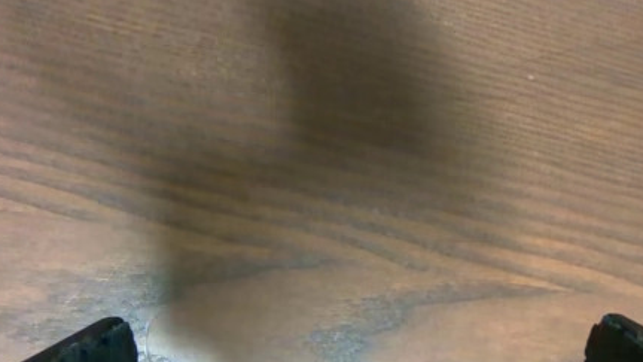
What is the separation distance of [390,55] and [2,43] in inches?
6.10

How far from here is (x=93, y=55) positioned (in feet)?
0.651

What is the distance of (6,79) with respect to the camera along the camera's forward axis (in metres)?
0.193

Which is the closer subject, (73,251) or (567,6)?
(73,251)

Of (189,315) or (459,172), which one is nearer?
(189,315)

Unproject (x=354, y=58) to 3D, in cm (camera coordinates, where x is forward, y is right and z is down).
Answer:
(21.2, 1.5, -5.4)

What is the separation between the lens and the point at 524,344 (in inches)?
8.02

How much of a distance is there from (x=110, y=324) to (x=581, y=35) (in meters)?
0.239

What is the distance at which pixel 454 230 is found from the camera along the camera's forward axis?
20.7cm

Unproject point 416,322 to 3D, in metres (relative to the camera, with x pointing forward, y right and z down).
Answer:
(0.200, 0.040, 0.059)

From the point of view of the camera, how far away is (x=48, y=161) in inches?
7.52

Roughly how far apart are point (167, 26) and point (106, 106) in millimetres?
41

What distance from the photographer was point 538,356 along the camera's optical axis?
0.204 m

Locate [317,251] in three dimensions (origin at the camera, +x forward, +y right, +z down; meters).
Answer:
(0.199, -0.001, 0.028)

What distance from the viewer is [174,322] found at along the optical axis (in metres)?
0.189

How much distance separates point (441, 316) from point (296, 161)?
0.089 metres

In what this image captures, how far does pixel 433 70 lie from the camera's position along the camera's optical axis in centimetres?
21.6

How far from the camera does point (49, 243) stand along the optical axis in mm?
187

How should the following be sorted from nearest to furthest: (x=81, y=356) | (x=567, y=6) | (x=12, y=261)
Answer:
1. (x=81, y=356)
2. (x=12, y=261)
3. (x=567, y=6)

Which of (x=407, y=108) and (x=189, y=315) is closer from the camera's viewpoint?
(x=189, y=315)

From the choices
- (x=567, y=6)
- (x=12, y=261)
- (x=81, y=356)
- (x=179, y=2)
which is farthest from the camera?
(x=567, y=6)

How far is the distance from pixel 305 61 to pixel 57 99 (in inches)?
3.87

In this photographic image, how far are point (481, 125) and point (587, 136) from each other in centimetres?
5.5
